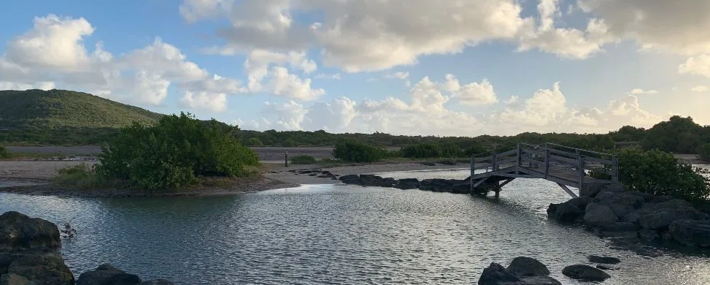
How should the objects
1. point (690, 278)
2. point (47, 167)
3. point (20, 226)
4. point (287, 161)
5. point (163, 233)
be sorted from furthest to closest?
point (287, 161), point (47, 167), point (163, 233), point (20, 226), point (690, 278)

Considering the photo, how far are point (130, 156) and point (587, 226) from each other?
81.3 ft

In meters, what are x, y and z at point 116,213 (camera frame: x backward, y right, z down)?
(-23.78, -10.69, 3.16)

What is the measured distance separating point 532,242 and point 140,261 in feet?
40.7

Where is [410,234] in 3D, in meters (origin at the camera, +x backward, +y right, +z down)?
(-18.97, 2.00, 3.32)

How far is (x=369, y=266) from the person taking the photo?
47.2ft

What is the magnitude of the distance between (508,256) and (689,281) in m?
4.57

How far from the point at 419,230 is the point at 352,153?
127 ft

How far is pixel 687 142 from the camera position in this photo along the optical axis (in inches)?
2833

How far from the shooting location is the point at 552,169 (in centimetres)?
2923

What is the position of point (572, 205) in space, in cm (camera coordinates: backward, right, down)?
(-2279, 944, 274)

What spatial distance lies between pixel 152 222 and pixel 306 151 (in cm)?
5496

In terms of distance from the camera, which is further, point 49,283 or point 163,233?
point 163,233

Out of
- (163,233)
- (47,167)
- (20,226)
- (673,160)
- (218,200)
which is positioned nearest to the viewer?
(20,226)

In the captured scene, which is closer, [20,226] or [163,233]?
[20,226]

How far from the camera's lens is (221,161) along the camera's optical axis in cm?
3372

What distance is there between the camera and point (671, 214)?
1898 centimetres

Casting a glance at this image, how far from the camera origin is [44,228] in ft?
53.9

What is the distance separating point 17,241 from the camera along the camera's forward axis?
15.7 metres

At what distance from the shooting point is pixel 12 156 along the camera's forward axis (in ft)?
178

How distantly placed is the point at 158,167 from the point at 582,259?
2330 centimetres

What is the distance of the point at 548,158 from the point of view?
28.0 metres
